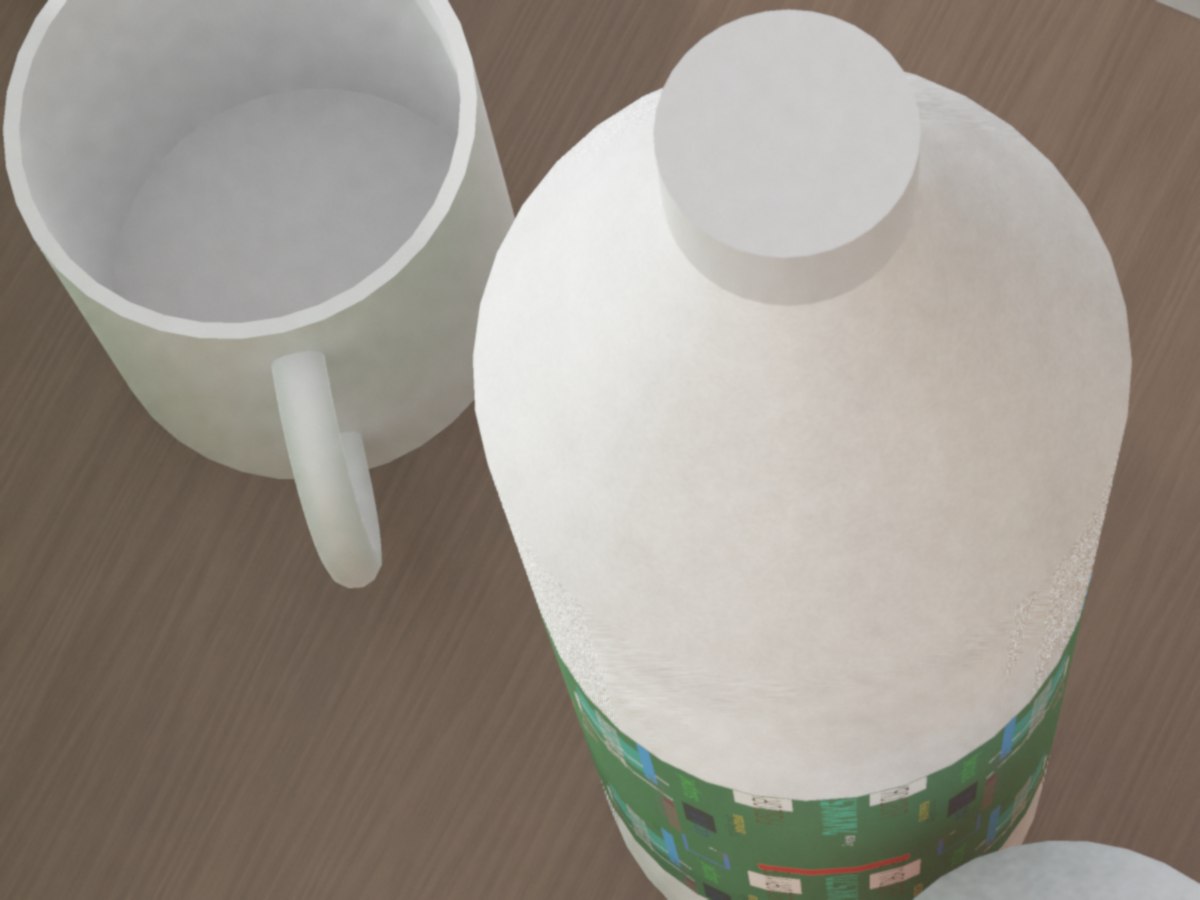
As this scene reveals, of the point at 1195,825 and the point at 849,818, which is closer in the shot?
the point at 849,818

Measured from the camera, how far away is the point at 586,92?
0.729 m

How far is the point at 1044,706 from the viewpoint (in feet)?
1.795

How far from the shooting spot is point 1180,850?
671mm

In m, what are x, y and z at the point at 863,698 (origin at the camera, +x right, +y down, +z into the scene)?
(0.035, 0.033, 0.462)

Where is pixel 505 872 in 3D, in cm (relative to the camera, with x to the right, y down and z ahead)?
(-1.9, 8.3, 68.0)

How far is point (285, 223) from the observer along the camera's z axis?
72.0 centimetres

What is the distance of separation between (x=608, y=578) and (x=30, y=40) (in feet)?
0.797

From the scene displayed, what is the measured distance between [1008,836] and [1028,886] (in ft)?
0.364

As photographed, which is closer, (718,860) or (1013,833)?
(718,860)

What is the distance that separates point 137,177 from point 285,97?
36 mm

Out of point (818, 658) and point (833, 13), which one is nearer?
point (818, 658)

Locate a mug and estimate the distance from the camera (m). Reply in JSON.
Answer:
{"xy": [269, 221], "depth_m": 0.721}

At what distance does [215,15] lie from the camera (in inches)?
27.12

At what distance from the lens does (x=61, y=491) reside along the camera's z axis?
2.332 feet

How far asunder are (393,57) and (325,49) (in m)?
0.017

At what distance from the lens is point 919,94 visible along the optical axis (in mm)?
453

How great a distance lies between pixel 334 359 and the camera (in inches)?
25.36
